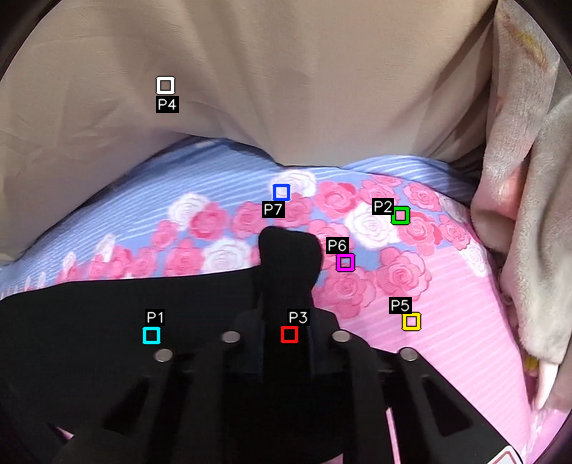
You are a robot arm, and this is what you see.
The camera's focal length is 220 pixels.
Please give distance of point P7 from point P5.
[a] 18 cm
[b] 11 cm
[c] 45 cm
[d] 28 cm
b
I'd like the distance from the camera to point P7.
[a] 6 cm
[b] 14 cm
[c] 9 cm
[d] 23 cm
b
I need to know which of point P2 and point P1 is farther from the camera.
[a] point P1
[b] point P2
b
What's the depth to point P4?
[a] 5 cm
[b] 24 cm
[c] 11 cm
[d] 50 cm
c
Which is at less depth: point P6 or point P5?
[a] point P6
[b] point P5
b
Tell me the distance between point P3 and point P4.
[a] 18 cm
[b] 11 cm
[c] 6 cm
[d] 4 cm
a
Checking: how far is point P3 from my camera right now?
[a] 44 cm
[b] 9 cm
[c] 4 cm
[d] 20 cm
b
